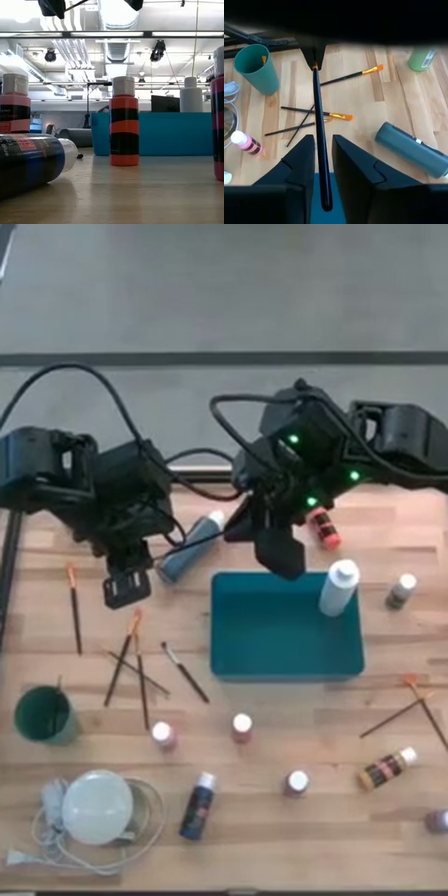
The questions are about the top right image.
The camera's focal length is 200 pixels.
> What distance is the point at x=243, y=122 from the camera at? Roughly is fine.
roughly 50 cm
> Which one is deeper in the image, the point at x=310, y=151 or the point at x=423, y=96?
the point at x=423, y=96
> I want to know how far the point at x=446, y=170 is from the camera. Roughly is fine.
roughly 40 cm
